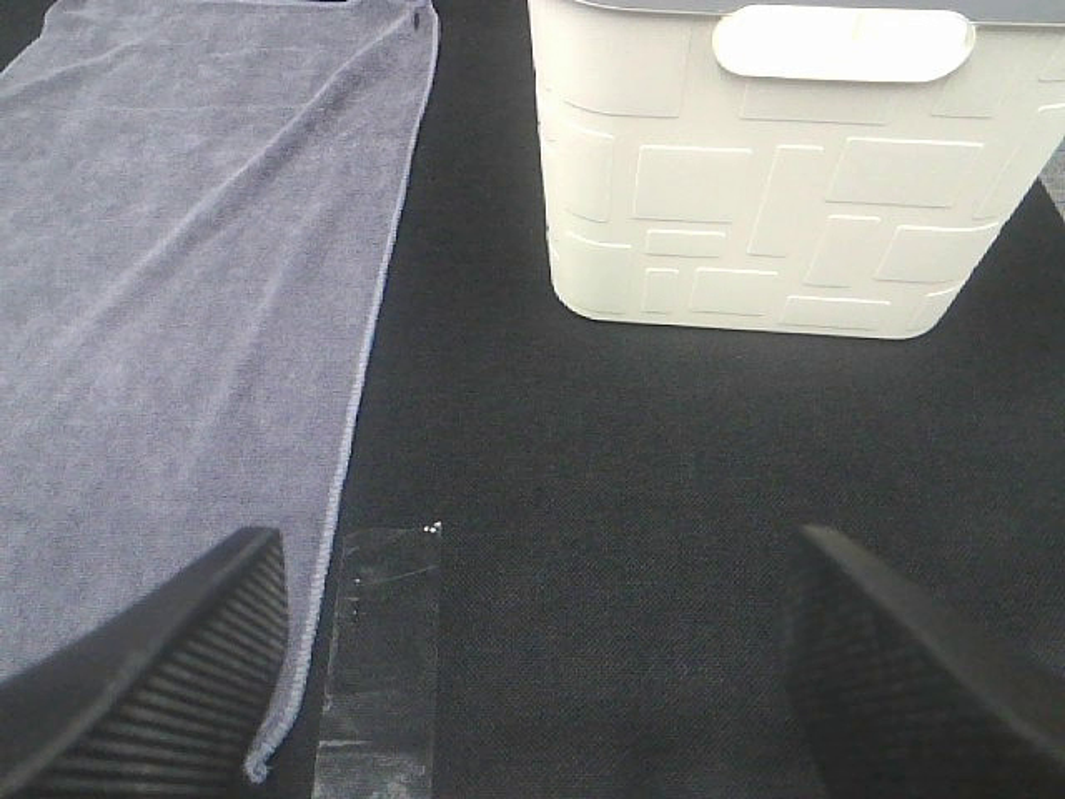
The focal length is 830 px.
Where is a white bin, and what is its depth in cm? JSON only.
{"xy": [762, 167], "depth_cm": 36.4}
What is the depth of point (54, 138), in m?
0.56
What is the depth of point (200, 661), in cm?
8.5
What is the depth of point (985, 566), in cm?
37.5
